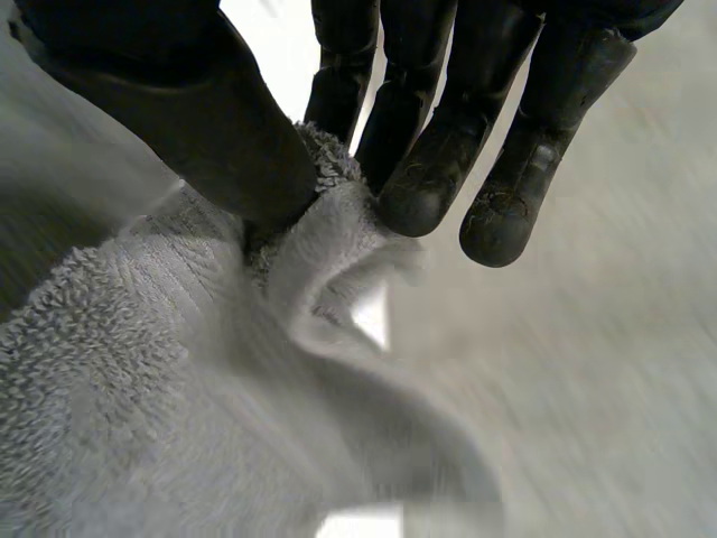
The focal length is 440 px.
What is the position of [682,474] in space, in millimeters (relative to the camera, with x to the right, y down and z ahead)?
(381, 243, 507)

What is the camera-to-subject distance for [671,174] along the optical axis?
585 millimetres

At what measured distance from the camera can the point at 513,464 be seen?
57.3 cm

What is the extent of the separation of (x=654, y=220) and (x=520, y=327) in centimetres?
22.5

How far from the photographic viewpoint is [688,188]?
57.3 centimetres

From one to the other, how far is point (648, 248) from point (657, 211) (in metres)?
0.052

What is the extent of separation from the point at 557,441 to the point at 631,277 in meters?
0.233

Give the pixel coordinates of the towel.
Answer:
[168, 369]

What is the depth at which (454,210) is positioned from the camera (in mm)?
685

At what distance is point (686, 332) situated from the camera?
1.764 feet

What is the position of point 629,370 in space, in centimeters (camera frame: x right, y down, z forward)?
(34.5, 13.2, 55.0)

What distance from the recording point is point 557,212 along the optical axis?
0.628 m

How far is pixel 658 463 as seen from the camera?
51.8 cm

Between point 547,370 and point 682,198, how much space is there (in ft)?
0.938

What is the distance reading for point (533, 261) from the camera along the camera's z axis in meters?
0.624
